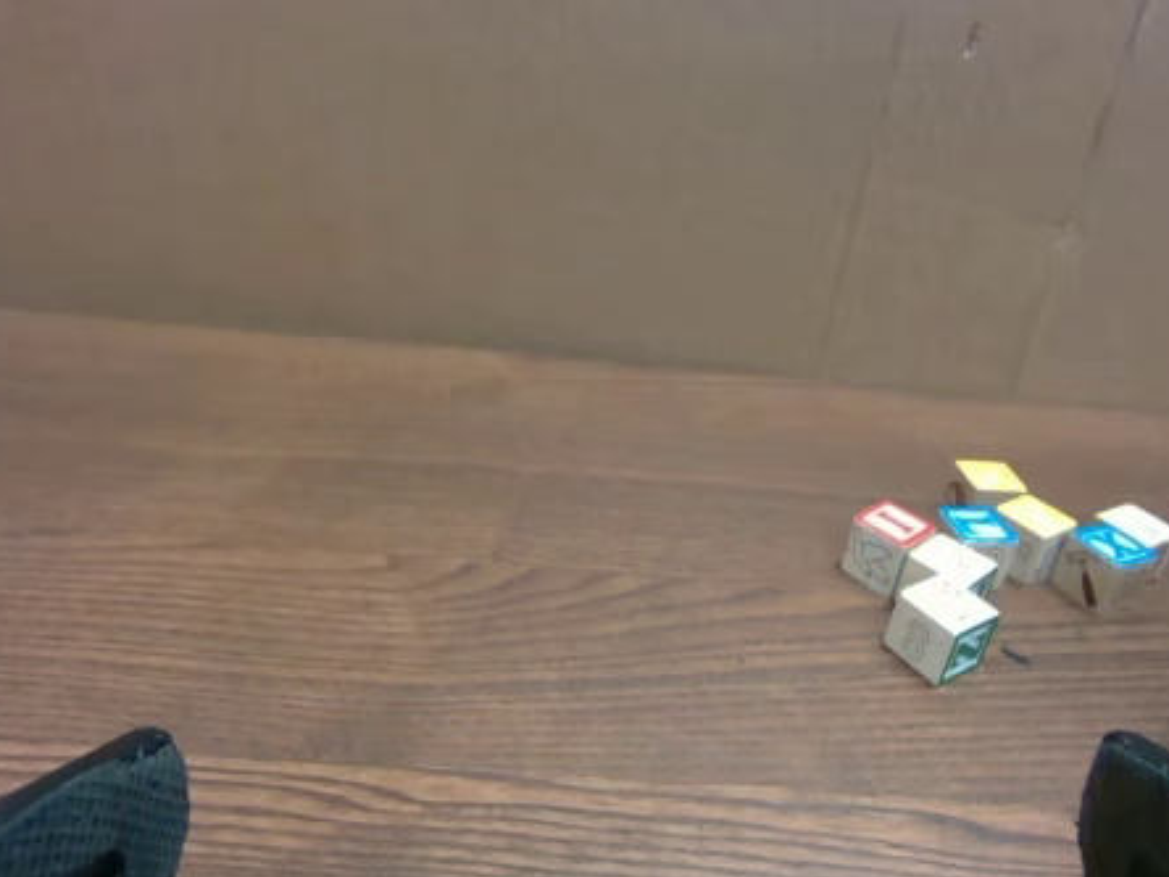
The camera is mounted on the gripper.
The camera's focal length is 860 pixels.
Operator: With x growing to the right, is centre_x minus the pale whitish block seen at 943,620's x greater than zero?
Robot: no
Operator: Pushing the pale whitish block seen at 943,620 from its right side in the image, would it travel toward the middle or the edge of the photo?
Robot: the middle
